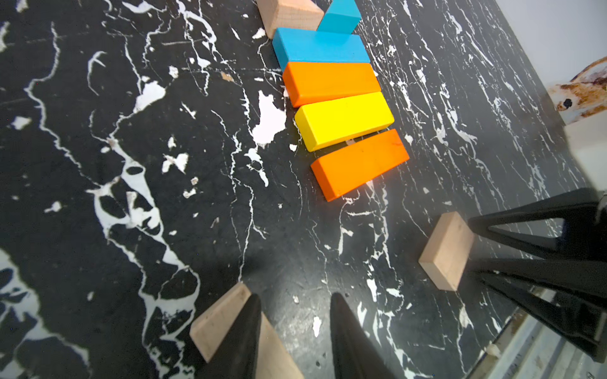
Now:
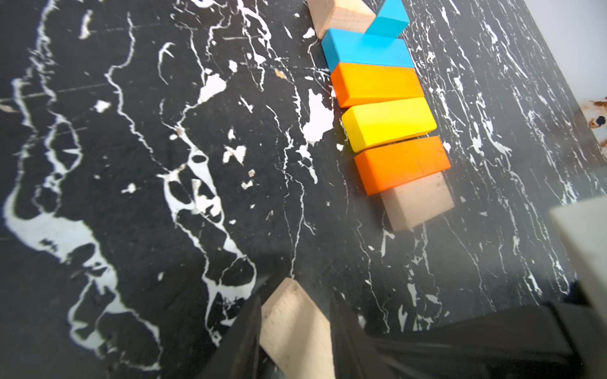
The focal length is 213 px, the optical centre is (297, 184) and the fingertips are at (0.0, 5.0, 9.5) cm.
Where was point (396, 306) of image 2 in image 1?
[355, 303]
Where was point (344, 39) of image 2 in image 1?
[293, 38]
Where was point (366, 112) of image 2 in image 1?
[316, 111]
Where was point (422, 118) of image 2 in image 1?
[379, 113]
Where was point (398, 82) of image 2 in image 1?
[353, 78]
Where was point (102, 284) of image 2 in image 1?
[21, 311]
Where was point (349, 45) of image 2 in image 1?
[299, 44]
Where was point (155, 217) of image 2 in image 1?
[84, 234]
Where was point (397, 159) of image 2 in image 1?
[353, 156]
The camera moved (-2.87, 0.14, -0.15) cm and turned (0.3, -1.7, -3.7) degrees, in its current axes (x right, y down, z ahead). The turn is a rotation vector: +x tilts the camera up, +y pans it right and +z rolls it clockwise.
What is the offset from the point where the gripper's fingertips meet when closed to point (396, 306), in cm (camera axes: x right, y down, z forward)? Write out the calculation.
Match in image 1: (355, 303)
Lens distortion: small
Without the rotation = (355, 303) rotated by (-0.3, 1.7, 3.7) degrees = (354, 309)
Parallax in x = 354 − 396 = -42 px
Pixels from centre = 354 − 297 = 57 px
Depth = (focal length × move right − pixels from centre × move ahead) ÷ parallax = (213 × (-2.87) − 57 × (-0.15)) ÷ (-42) = (-611.31 − (-8.55)) ÷ (-42) = -602.76 ÷ (-42) = 14.4 cm
Right of the camera ≈ 6.7 cm
Down from the camera ≈ 7.8 cm
From the fingertips = (right, down, depth) − fingertips = (6.7, 7.8, 14.4) − (0.0, 5.0, 9.5) = (6.7, 2.8, 4.9) cm
Would closing now pinch that exact spot? no
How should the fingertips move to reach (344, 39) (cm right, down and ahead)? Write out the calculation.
Match in image 1: (293, 38)
Lens distortion: small
Without the rotation = (293, 38) rotated by (-0.3, 1.7, 3.7) degrees = (309, 40)
Parallax in x = 309 − 344 = -35 px
Pixels from centre = 309 − 297 = 12 px
Depth = (focal length × move right − pixels from centre × move ahead) ÷ parallax = (213 × (-2.87) − 12 × (-0.15)) ÷ (-35) = (-611.31 − (-1.8)) ÷ (-35) = -609.51 ÷ (-35) = 17.4 cm
Right of the camera ≈ 3.9 cm
Down from the camera ≈ -11.1 cm
From the fingertips = (right, down, depth) − fingertips = (3.9, -11.1, 17.4) − (0.0, 5.0, 9.5) = (3.9, -16.1, 7.9) cm
Would closing now pinch that exact spot? no
